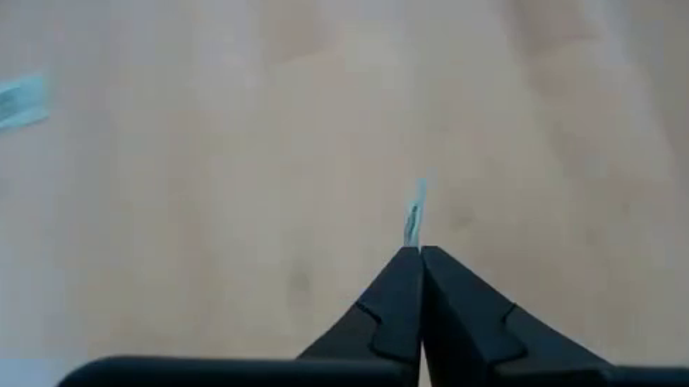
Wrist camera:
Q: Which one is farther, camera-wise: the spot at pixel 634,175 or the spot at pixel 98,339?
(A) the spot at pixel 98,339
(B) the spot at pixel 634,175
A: (A)
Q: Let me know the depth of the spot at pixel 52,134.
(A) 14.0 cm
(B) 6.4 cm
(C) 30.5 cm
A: (C)
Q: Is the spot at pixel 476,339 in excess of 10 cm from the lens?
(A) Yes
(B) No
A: (B)
